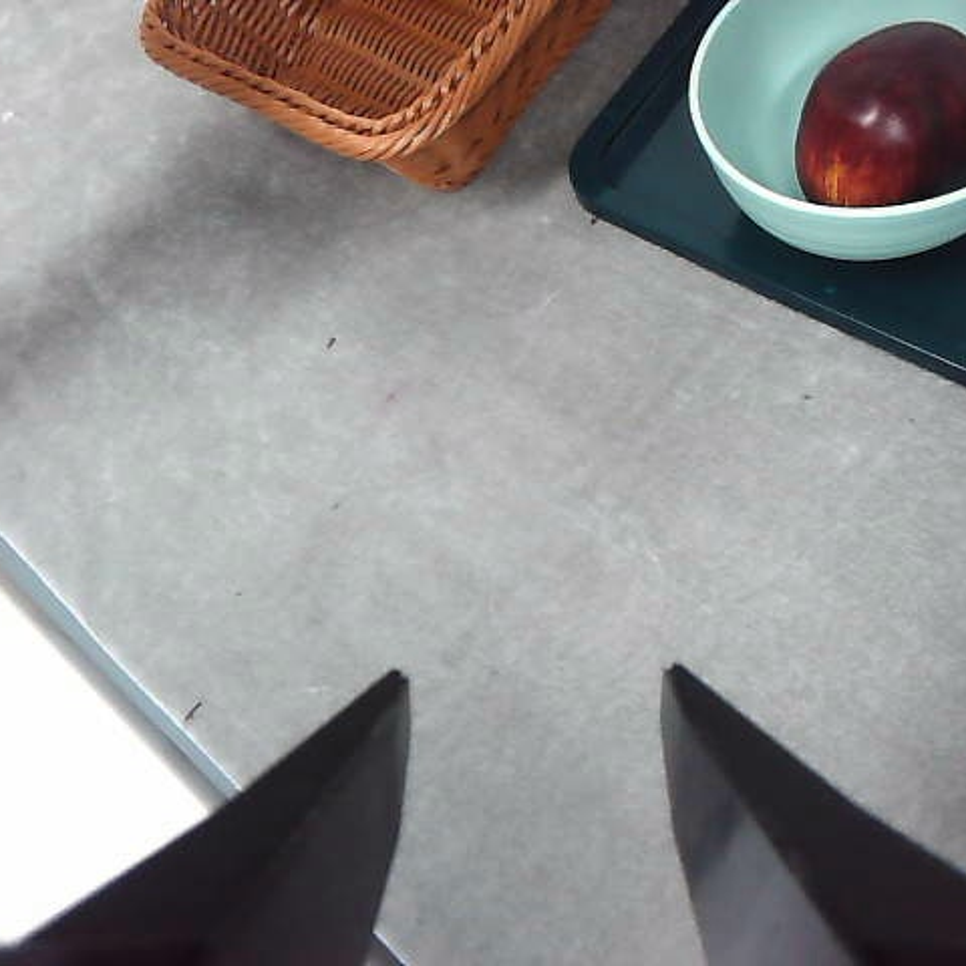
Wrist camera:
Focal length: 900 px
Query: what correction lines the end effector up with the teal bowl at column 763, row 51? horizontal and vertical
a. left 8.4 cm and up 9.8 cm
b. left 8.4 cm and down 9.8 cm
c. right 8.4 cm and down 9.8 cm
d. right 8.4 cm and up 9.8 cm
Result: d
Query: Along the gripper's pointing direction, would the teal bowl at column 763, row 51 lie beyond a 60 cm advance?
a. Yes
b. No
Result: b
